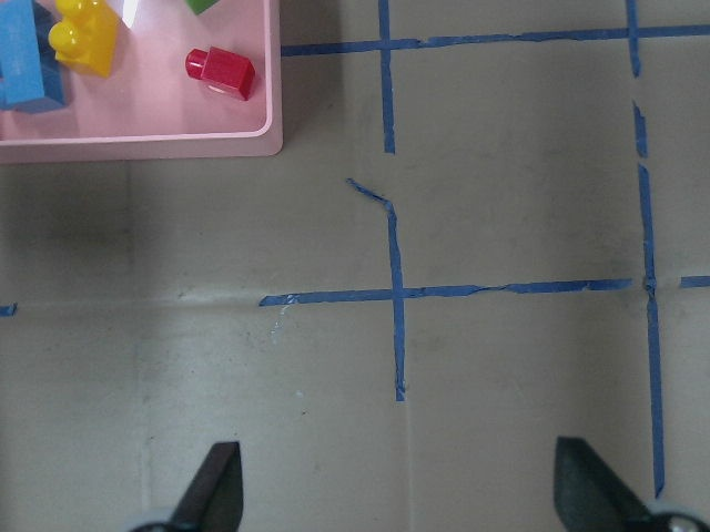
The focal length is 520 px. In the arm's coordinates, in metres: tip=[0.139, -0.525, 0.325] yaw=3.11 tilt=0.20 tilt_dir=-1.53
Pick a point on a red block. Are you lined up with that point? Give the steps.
Red block: at (225, 71)
Where the gripper would land: (377, 356)
Gap right in the picture: about -0.130 m
Gap up in the picture: about 0.259 m
Picture right, in the arm's axes = (cos(yaw), sin(yaw)) = (cos(3.11), sin(3.11)) = (-1.000, 0.032)
Picture up, in the arm's axes = (-sin(yaw), cos(yaw)) = (-0.032, -1.000)
Move = gap right * picture right + gap up * picture up = -0.130 * (-1.000, 0.032) + 0.259 * (-0.032, -1.000) = (0.122, -0.263) m
New position = tip + move = (0.139, -0.525) + (0.122, -0.263) = (0.261, -0.788) m
Length of the move = sqrt(0.122^2 + (-0.263)^2) = 0.290 m
Lined up (within 0.02 m)? 0.290 >= 0.02, so no
